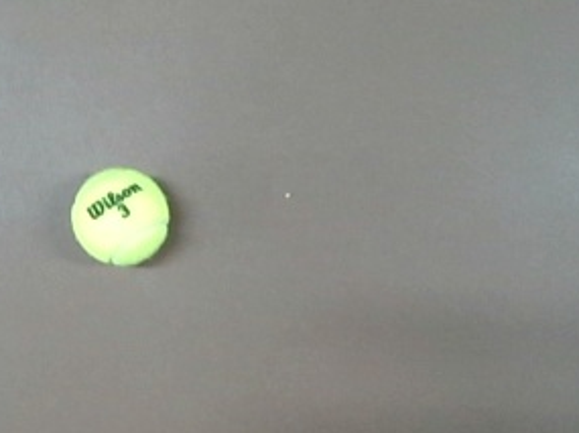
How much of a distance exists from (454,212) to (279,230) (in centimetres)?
13.0

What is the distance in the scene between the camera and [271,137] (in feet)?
1.97

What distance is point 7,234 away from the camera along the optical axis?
58.3 cm

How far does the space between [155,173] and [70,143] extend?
0.223 ft

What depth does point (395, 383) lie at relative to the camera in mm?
607

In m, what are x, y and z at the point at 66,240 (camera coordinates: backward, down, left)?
(-0.587, 0.018, 0.169)

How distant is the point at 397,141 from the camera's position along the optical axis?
60.9cm

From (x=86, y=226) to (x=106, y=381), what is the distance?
5.17 inches

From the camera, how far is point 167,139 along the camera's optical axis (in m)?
0.59

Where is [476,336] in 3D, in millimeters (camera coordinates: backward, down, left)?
(-613, 92, -141)

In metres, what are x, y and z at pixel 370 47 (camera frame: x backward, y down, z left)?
(-0.608, -0.121, -0.057)

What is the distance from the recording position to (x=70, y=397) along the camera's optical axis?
58.6 cm

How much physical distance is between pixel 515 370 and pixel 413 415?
84 mm

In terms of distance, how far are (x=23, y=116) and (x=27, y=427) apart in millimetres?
239

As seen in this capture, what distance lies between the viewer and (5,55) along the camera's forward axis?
0.58 metres

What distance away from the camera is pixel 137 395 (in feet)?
1.94

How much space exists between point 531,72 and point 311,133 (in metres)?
0.16

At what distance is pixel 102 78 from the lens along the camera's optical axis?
1.939 ft
